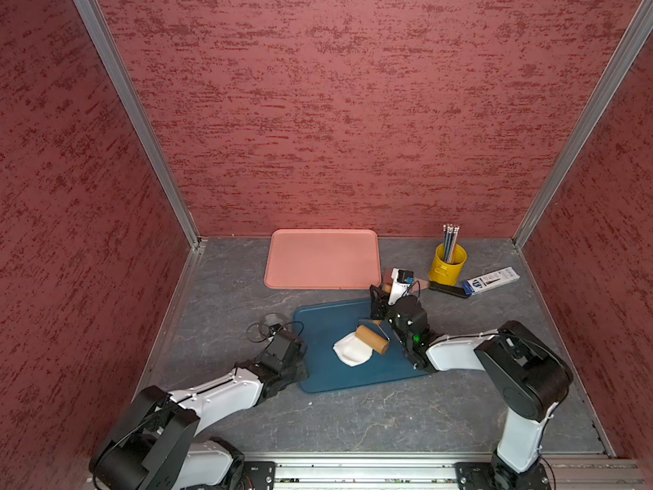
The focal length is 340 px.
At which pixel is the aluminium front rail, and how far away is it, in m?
(587, 481), 0.768 m
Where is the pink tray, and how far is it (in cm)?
(296, 258), 117.9 cm
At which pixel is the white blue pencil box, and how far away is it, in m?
(479, 284), 1.096 m
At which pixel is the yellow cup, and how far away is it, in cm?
(442, 273), 104.2 cm
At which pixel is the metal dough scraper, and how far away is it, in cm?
(460, 291), 107.9 cm
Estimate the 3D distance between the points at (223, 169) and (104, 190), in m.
0.338
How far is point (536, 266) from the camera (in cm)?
117.9
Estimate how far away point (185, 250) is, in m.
1.249
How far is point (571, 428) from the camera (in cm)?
83.3
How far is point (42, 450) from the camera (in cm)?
63.9
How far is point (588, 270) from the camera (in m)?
0.931
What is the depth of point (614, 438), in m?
0.841
